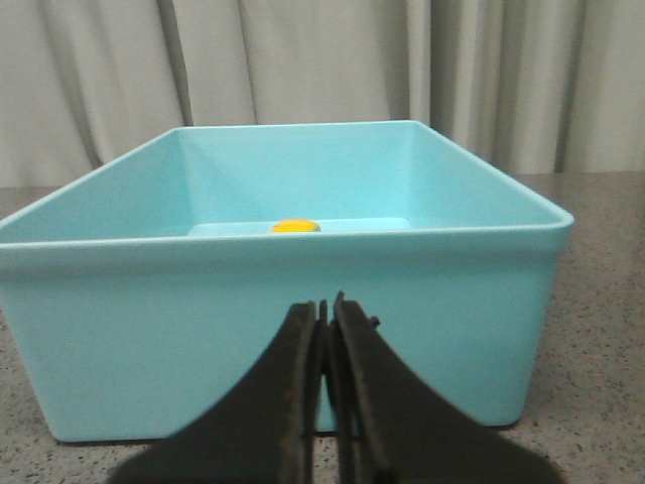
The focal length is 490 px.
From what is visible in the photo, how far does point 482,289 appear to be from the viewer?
0.200 m

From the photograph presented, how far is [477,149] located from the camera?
705 millimetres

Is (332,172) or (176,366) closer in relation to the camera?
(176,366)

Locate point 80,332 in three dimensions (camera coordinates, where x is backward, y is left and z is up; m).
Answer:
(-0.202, 0.099, -0.046)

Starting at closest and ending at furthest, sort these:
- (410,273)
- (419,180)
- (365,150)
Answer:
(410,273) < (419,180) < (365,150)

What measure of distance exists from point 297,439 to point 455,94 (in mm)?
658

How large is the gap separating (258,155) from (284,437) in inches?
17.31

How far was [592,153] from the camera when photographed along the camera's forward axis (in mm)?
687

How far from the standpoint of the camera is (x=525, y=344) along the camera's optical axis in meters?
0.212

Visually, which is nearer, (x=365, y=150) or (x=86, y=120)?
(x=365, y=150)

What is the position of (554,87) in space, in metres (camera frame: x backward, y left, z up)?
(-0.656, -0.305, 0.174)

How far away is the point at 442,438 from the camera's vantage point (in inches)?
2.49

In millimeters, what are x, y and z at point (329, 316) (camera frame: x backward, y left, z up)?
(-203, -2, -40)

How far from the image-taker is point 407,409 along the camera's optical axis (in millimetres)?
71

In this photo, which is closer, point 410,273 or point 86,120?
point 410,273

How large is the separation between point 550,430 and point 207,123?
549 millimetres

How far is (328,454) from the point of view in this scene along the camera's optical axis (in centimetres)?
22.9

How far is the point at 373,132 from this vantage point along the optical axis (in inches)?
19.15

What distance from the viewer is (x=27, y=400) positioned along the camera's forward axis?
0.847 feet

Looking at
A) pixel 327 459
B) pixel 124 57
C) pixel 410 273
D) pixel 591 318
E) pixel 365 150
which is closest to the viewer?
pixel 410 273

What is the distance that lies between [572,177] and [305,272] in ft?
1.917

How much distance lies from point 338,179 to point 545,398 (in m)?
0.297

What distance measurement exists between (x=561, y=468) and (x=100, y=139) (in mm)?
648
